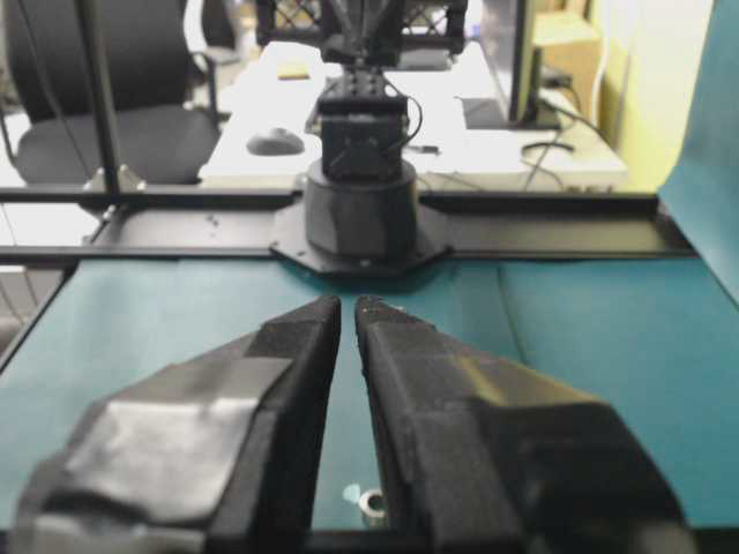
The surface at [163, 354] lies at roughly 66cm from the camera.
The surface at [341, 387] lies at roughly 62cm from the camera.
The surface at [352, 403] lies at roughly 60cm from the camera.
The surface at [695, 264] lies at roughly 83cm from the camera.
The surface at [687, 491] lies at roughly 53cm from the camera.
